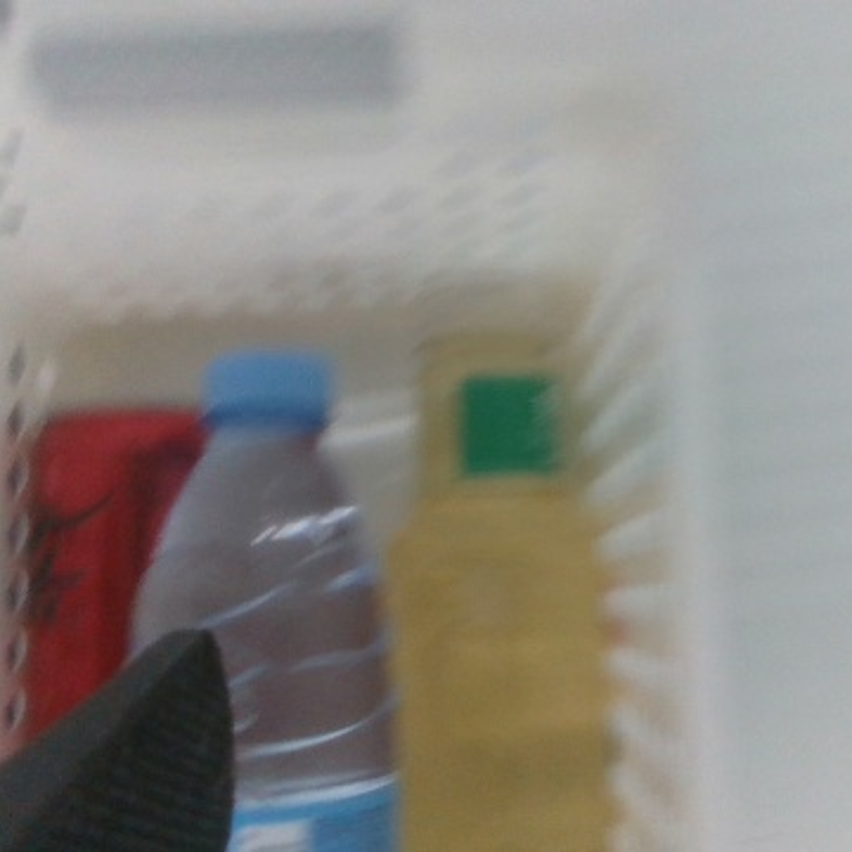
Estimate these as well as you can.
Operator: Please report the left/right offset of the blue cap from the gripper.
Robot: Something like 63 mm left.
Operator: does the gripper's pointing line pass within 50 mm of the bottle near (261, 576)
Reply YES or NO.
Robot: NO
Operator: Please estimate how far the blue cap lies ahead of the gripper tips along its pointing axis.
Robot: It's 133 mm.
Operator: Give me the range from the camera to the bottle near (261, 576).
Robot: About 230 mm from the camera.
